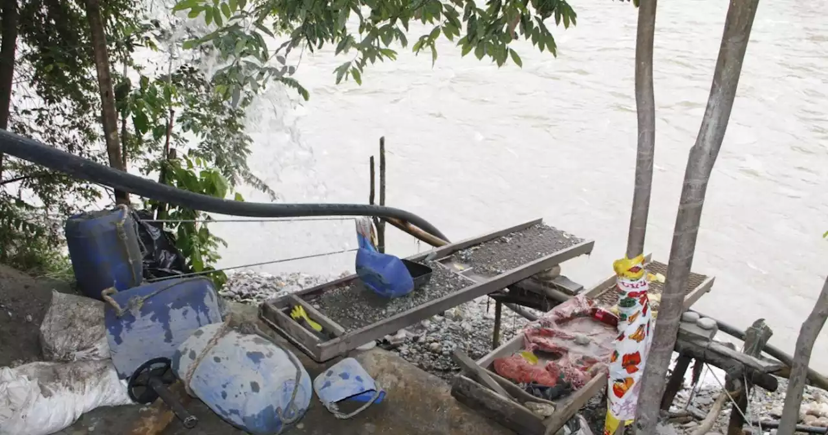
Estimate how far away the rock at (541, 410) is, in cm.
306.1
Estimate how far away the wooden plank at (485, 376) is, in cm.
328.7
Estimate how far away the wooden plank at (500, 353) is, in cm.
365.2
